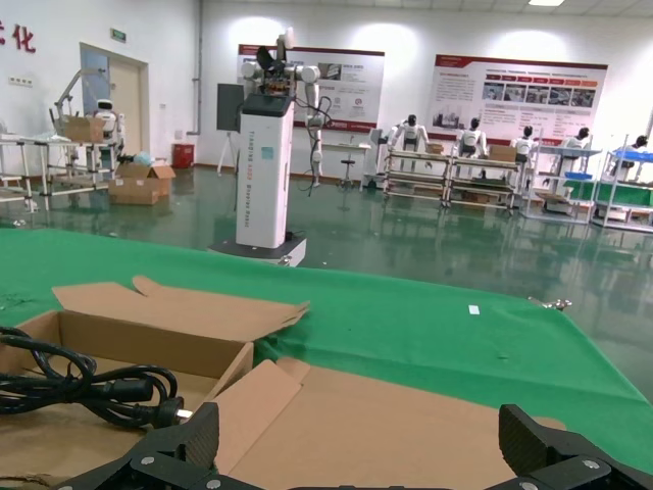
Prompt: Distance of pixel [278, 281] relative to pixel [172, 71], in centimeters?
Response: roughly 693.0 cm

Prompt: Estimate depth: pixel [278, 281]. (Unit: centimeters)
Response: Depth: 76.3 cm.

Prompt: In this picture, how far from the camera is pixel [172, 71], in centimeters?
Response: The camera is 652.8 cm from pixel [172, 71].

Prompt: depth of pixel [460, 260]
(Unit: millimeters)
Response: Somewhere near 3543 mm.

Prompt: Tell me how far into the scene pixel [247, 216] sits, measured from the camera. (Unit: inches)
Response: Somewhere near 101.8 in.

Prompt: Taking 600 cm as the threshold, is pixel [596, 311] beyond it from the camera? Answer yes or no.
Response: no

